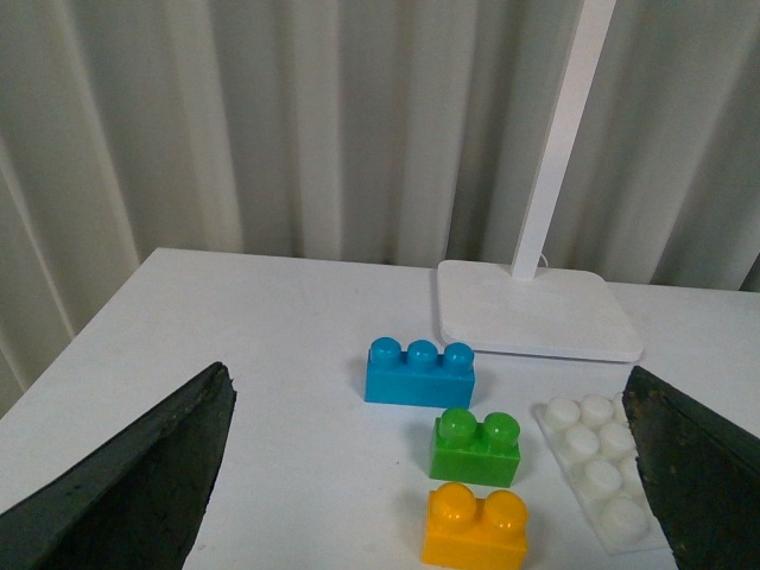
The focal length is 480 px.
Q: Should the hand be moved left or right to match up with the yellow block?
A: right
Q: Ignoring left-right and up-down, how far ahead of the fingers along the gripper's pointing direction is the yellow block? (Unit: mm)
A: 104 millimeters
